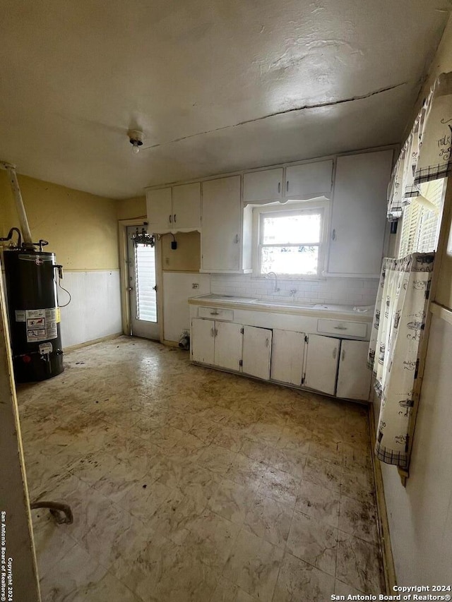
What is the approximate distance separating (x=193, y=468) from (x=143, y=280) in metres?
3.34

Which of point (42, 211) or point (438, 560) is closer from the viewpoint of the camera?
point (438, 560)

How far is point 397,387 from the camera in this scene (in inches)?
39.5

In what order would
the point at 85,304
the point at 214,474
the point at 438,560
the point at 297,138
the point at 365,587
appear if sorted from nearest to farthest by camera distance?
the point at 438,560, the point at 365,587, the point at 214,474, the point at 297,138, the point at 85,304

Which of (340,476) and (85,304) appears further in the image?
(85,304)

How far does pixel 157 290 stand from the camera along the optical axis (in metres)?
4.16

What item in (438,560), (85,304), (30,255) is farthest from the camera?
(85,304)

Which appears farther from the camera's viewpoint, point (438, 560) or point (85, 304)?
point (85, 304)

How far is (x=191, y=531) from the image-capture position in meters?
1.26

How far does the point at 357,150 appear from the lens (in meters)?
2.36

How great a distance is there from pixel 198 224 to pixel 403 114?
2.24 meters

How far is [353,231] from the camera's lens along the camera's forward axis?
244 cm

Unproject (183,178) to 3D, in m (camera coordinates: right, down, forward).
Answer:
(-0.56, -1.60, 3.19)

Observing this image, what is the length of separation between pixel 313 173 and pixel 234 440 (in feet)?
8.64

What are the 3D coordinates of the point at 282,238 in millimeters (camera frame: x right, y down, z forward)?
(705, -779, 3037)

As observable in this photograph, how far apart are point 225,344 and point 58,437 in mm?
1781

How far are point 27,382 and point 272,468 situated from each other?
284 centimetres

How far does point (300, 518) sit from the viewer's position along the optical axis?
1334 millimetres

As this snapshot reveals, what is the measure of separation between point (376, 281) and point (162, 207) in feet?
9.45

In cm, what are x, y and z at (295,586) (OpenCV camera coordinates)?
(30, 123, 105)

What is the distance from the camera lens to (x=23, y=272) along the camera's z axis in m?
2.66

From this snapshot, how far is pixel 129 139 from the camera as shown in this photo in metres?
2.16

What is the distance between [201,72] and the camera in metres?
1.43
